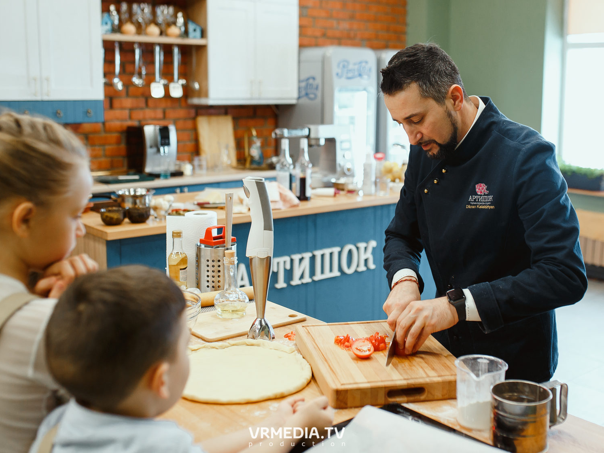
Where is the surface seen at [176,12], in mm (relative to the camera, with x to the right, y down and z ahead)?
(-1045, -1787, 5093)

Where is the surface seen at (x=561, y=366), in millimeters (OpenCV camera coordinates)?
(1538, 829, 3634)

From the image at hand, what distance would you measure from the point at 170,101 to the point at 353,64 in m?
1.68

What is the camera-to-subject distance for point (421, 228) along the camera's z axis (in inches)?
76.4

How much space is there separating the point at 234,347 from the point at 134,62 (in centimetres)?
414

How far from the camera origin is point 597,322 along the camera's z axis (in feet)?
14.4

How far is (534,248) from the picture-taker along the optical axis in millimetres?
1514

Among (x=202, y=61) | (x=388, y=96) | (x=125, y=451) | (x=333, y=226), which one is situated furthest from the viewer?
(x=202, y=61)

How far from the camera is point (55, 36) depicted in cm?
431

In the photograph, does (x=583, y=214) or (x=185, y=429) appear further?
(x=583, y=214)

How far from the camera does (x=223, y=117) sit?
563 cm

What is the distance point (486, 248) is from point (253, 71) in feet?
13.1

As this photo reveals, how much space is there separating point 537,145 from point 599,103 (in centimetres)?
455

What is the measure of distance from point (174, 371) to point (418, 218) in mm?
1289

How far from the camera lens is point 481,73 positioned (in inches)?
241

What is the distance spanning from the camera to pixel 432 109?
1682mm

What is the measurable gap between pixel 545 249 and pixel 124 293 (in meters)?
1.10

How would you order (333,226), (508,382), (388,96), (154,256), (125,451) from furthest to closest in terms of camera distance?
(333,226)
(154,256)
(388,96)
(508,382)
(125,451)

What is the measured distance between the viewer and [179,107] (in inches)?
212

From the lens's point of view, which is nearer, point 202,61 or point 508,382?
point 508,382

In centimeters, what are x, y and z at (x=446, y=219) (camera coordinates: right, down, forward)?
(43, -2, 180)

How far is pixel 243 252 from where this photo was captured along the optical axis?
11.0 feet

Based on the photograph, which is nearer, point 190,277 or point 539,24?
point 190,277
